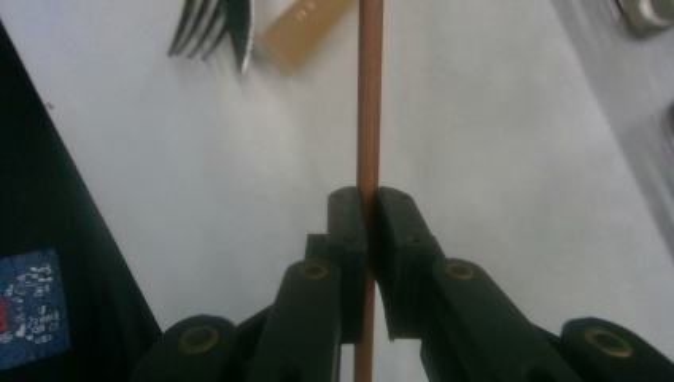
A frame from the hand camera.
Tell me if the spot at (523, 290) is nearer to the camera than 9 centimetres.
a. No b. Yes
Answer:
a.
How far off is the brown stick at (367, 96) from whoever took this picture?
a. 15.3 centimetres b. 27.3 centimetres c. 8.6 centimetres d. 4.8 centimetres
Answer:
c.
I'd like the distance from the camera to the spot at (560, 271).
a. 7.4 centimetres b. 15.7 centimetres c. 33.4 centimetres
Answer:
b.
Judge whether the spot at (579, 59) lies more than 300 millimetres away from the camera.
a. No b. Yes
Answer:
a.
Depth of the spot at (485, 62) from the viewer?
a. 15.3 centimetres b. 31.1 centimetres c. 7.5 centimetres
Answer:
a.
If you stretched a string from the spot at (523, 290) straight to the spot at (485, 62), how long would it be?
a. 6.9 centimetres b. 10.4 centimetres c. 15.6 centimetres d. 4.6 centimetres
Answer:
b.
